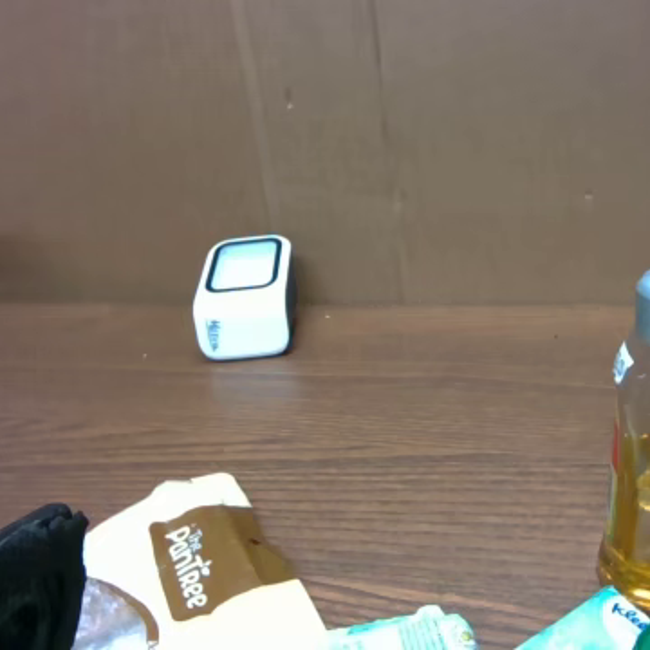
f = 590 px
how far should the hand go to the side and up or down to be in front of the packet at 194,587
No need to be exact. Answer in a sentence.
Aligning the claw with the packet at 194,587 in the tool frame takes 10 cm to the left and 18 cm down.
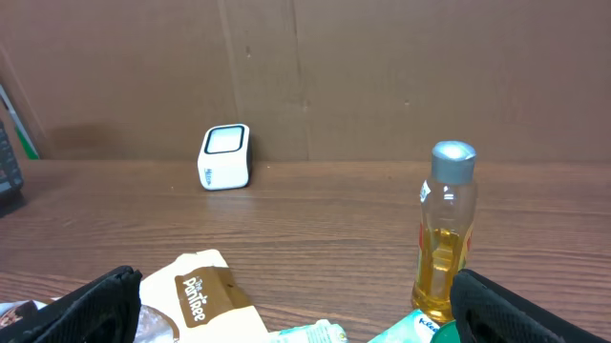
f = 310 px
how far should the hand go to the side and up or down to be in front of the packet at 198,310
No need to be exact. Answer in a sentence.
Aligning the claw with the packet at 198,310 in the tool frame takes 10 cm to the left and 18 cm down.
